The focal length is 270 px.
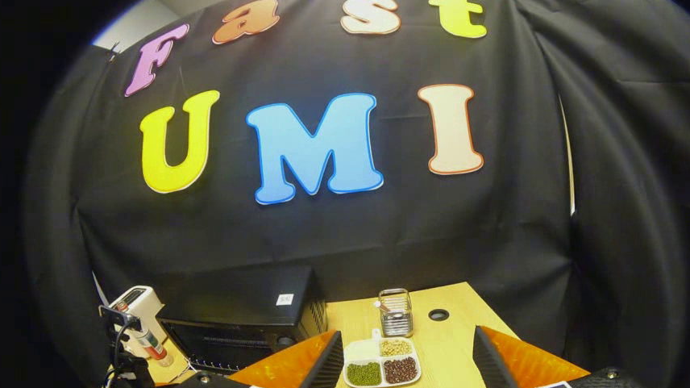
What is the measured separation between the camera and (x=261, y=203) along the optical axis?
2.201 feet

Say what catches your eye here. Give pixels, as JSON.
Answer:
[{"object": "wire holder", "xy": [396, 312]}]

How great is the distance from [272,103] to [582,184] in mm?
966

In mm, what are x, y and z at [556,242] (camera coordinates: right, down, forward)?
(698, 166, 647)

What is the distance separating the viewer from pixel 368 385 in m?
0.369

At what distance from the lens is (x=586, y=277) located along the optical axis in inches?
21.79

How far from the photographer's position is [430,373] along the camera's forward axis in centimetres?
37.9

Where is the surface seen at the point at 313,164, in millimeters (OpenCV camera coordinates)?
(-80, -84, 658)

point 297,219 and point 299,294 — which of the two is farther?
point 297,219

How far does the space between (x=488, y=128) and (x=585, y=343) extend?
93.8 centimetres

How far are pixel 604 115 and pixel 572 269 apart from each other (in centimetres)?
62.9

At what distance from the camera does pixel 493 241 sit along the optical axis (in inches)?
27.43

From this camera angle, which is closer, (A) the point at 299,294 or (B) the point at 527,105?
(A) the point at 299,294

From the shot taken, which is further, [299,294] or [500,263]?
[500,263]

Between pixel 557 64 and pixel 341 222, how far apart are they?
98.5 cm

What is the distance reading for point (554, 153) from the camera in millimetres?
635

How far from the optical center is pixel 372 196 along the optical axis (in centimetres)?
67.6

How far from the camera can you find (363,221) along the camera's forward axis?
681 millimetres
